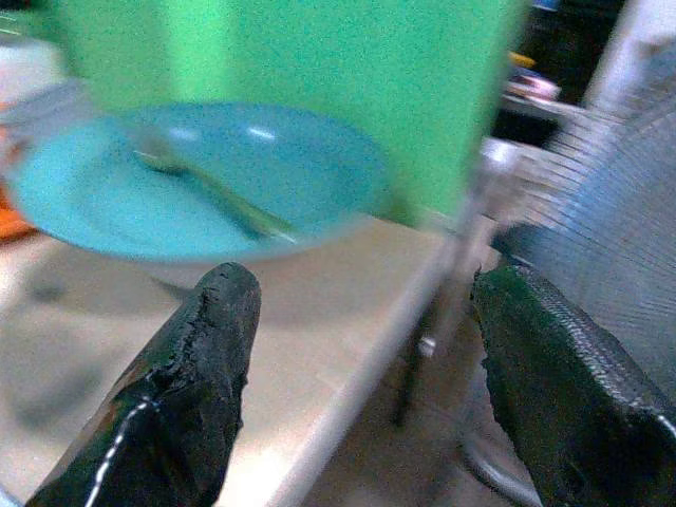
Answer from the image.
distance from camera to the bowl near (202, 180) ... 0.30 m
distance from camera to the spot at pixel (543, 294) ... 0.08 m
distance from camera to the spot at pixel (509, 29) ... 0.28 m
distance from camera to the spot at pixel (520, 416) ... 0.08 m
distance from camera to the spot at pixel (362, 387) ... 0.25 m
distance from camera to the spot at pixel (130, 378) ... 0.06 m
